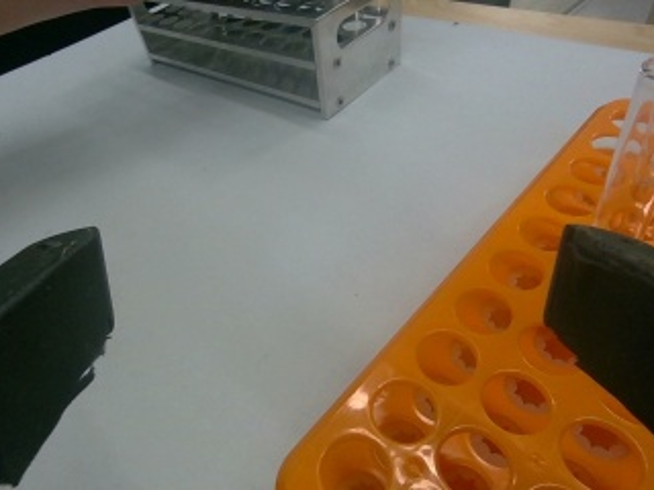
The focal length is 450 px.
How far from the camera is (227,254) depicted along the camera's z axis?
0.823 ft

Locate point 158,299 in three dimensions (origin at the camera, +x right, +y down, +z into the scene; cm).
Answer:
(-9.1, 2.9, 23.3)

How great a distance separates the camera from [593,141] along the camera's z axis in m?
0.23

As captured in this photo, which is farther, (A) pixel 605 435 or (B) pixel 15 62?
(B) pixel 15 62

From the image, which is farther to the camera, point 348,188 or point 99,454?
point 348,188

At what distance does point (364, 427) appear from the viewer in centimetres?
12.9

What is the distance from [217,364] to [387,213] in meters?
0.13

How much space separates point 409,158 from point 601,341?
0.23 metres

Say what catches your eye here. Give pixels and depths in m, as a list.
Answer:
- metal rack [272,56]: 0.332 m
- orange rack [477,393]: 0.132 m

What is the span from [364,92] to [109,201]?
0.693ft

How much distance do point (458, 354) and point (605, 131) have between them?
139 mm

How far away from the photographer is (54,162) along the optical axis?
343mm

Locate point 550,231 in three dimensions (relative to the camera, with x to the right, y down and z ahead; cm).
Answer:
(8.4, -0.5, 17.4)

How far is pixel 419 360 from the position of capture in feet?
0.47

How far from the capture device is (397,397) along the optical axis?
5.38 inches

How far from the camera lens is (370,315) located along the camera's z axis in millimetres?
213

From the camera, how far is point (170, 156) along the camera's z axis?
1.075 ft

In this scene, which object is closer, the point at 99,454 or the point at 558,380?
the point at 558,380
